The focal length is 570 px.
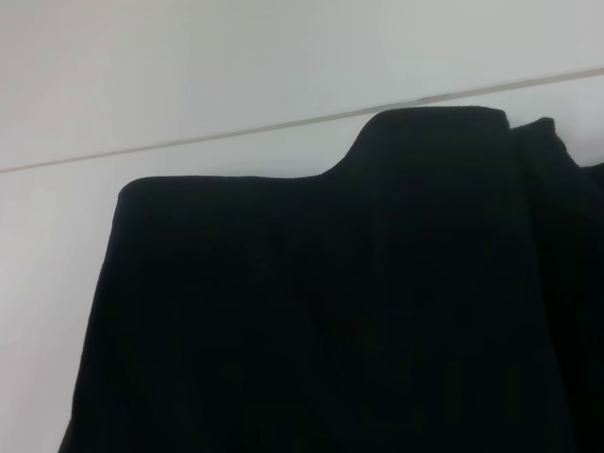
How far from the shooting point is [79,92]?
0.461 meters

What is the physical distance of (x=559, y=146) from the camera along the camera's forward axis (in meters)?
0.236

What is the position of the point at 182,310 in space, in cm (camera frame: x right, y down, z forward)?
(-5.9, 3.8, 27.1)

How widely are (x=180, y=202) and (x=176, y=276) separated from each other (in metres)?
0.043

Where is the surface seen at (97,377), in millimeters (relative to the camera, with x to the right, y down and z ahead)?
(-97, 69, 267)

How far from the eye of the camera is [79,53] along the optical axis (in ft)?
1.619

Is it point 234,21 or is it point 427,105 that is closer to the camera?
point 427,105

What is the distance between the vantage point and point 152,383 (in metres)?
0.256

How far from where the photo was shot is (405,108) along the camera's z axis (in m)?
0.274

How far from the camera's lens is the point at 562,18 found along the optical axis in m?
0.280

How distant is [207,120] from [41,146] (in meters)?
0.162

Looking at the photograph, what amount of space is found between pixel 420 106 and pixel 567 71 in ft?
0.226

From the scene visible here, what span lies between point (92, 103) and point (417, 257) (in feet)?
1.047

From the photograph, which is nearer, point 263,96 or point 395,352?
point 395,352

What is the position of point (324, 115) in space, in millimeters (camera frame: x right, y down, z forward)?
(9, -64, 324)

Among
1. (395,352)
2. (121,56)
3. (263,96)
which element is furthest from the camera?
(121,56)

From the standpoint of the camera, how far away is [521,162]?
0.792 ft

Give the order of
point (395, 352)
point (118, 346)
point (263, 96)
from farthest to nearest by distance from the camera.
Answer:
point (263, 96) > point (118, 346) > point (395, 352)

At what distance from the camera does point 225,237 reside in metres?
0.286

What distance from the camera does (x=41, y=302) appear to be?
0.359 metres

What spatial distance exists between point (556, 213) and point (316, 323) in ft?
0.352

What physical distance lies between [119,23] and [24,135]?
12.3 cm

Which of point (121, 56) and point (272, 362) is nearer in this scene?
point (272, 362)
